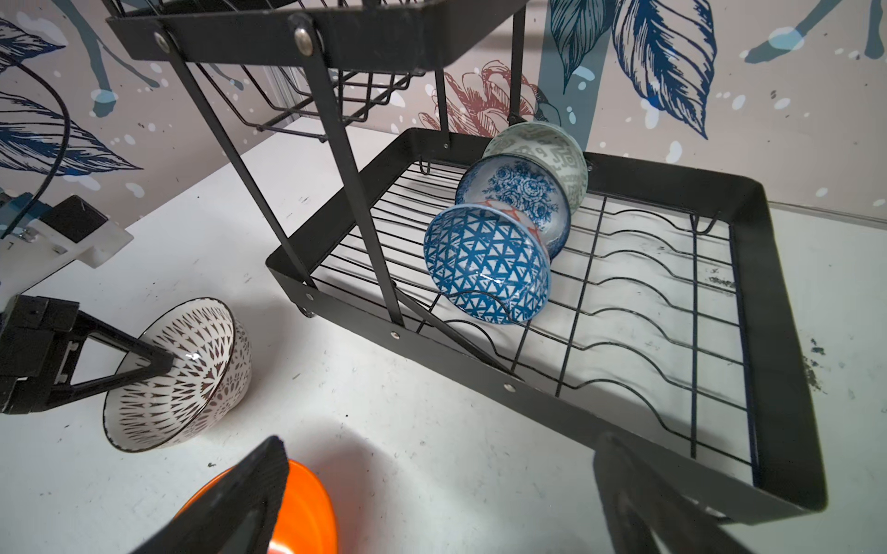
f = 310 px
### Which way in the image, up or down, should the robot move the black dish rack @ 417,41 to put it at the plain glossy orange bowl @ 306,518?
down

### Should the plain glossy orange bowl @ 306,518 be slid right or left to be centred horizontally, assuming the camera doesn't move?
right

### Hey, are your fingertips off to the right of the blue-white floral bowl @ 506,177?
no

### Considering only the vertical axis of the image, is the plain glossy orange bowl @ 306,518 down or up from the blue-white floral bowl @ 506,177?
down

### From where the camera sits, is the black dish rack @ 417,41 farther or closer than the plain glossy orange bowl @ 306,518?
closer

